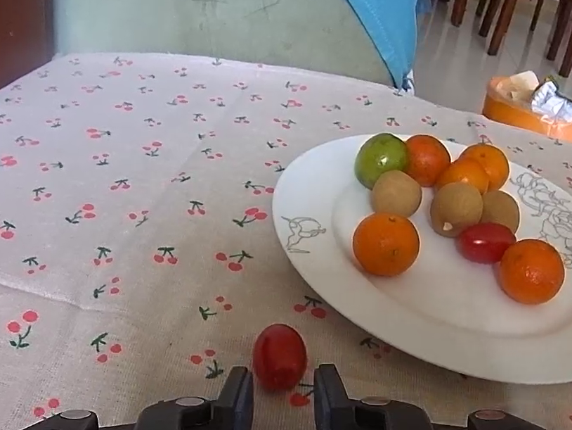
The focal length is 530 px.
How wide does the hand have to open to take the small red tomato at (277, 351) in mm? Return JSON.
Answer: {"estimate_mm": 19}
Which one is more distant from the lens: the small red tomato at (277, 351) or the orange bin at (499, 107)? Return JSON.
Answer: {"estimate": "orange bin"}
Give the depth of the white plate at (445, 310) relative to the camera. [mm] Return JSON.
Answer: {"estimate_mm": 223}
